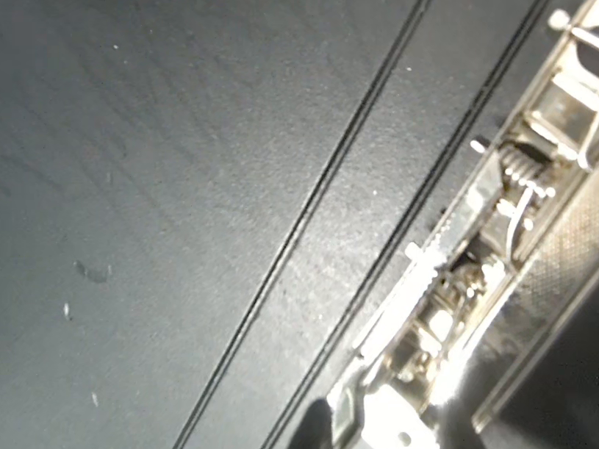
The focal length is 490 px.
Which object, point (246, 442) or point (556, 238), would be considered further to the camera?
point (246, 442)

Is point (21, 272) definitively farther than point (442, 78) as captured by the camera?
Yes

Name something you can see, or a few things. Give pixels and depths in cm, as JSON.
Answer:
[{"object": "metal clip", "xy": [561, 204], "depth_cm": 8.5}]

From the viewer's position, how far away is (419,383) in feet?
0.35

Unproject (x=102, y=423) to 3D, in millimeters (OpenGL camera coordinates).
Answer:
(-54, -52, -165)

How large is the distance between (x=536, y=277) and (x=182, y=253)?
88 millimetres

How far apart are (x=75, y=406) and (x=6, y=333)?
0.107 ft

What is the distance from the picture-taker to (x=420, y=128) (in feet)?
0.32

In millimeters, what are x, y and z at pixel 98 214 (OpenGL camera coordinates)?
(-53, 4, -150)

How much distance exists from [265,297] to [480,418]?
55 mm

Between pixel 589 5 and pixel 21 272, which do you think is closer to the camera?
pixel 589 5

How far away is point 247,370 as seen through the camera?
0.439 feet

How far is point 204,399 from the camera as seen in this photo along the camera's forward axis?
0.470ft

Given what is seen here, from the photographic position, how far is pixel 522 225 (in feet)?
0.29

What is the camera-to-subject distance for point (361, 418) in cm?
11.1

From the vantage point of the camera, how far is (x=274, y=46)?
0.11 metres

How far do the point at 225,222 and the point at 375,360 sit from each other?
48mm

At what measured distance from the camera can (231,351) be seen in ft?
0.44
